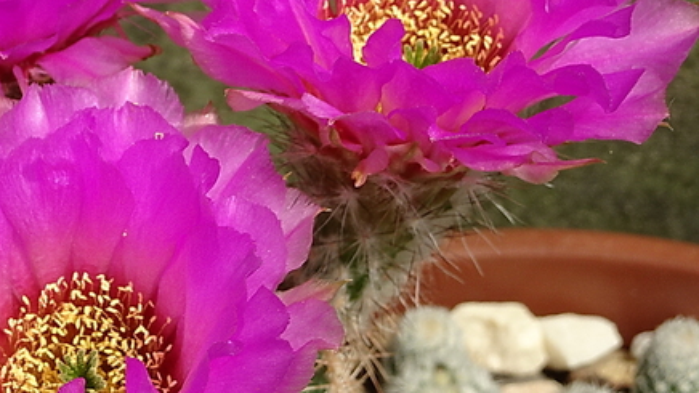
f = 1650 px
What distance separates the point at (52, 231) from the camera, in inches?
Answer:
7.5
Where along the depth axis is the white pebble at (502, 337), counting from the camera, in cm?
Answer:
31.3
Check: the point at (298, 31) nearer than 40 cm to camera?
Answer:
Yes.
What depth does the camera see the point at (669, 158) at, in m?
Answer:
0.374
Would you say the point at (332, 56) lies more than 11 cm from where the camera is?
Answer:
Yes.
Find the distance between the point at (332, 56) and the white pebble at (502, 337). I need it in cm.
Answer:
14.5
